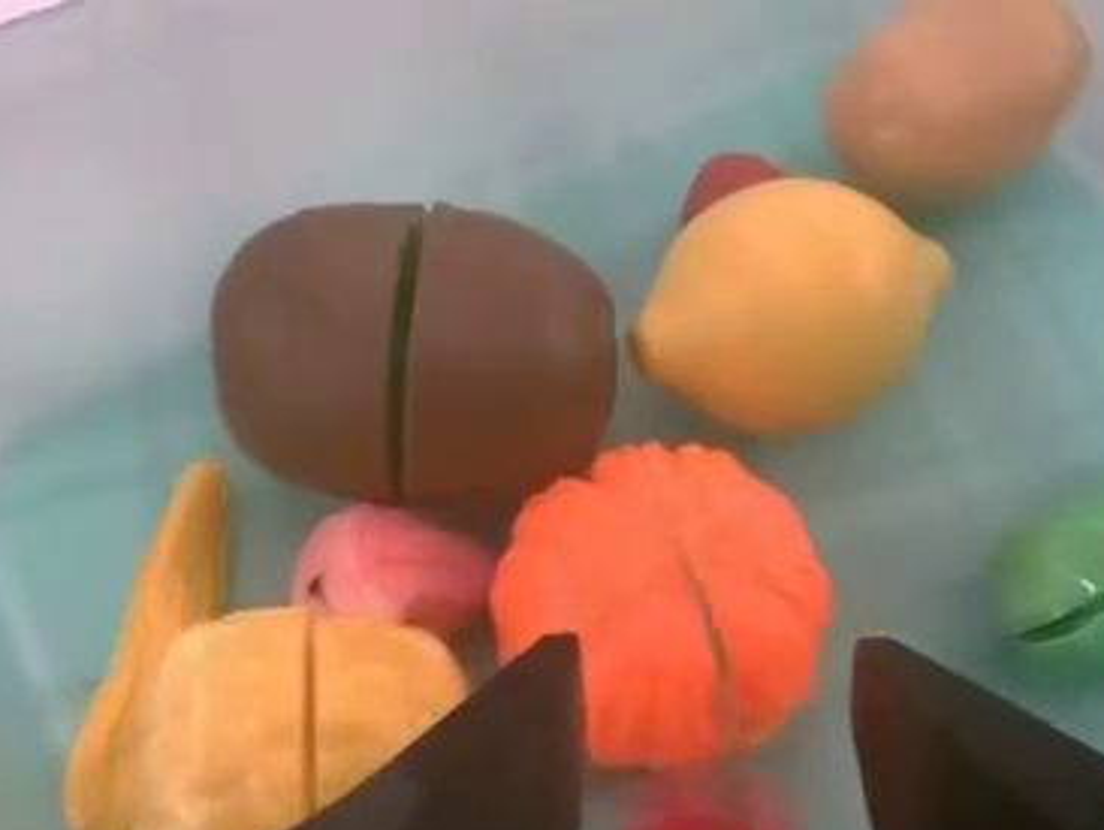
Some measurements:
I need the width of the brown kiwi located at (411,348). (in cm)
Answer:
6.4 cm
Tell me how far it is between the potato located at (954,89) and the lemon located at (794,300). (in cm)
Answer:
6.1 cm
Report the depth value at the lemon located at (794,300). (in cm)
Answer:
16.0 cm
